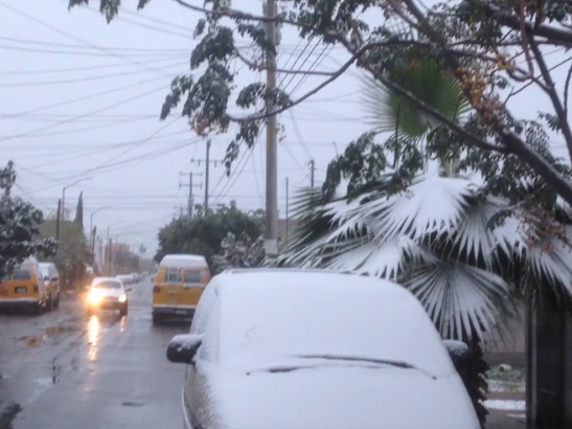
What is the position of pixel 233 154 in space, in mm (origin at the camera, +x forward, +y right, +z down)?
(8155, -400, -460)

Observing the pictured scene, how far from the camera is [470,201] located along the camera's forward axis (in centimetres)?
952

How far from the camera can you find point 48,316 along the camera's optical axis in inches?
1380

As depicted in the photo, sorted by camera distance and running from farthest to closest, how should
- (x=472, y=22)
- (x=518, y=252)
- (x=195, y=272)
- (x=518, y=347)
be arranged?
(x=195, y=272), (x=518, y=347), (x=518, y=252), (x=472, y=22)

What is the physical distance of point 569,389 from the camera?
12060 millimetres

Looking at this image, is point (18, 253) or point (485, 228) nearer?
point (485, 228)

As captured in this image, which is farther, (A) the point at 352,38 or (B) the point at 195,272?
(B) the point at 195,272

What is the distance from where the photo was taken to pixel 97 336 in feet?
82.7

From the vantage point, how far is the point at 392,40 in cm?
768

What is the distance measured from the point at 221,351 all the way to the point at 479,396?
3.67 metres

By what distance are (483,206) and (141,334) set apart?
59.3 ft

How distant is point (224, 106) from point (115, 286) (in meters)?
28.9

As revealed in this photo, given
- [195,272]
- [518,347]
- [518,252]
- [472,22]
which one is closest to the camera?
[472,22]

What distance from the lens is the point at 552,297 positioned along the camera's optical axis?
31.4 ft

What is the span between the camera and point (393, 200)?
996 cm

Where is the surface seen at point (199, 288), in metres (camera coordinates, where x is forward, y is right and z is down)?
(30.05, -2.45, 2.08)

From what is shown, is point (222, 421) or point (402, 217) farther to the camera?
point (402, 217)

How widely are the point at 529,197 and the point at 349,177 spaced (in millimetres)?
1907

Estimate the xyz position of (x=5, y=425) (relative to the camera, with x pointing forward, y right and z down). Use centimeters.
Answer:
(1138, -301, 226)

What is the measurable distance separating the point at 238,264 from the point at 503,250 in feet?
83.1

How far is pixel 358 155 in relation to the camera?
8161 mm

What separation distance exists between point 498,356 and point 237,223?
31629 mm

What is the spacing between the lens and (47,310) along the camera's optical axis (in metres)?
39.1
